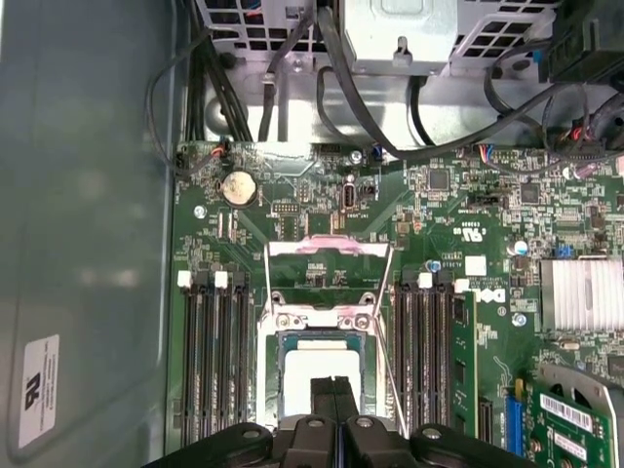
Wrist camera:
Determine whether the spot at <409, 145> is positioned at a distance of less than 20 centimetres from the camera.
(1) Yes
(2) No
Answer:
(2) No
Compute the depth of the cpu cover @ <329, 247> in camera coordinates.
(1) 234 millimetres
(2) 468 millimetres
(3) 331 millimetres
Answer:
(1) 234 millimetres
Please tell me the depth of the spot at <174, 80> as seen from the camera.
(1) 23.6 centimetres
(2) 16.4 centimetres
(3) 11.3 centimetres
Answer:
(1) 23.6 centimetres
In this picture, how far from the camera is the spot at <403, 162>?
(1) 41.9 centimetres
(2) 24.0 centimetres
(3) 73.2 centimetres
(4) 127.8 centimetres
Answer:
(2) 24.0 centimetres
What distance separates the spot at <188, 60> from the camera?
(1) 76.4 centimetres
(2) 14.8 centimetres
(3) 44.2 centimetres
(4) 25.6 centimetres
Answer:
(4) 25.6 centimetres
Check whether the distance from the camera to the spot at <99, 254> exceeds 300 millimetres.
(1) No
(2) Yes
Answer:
(1) No
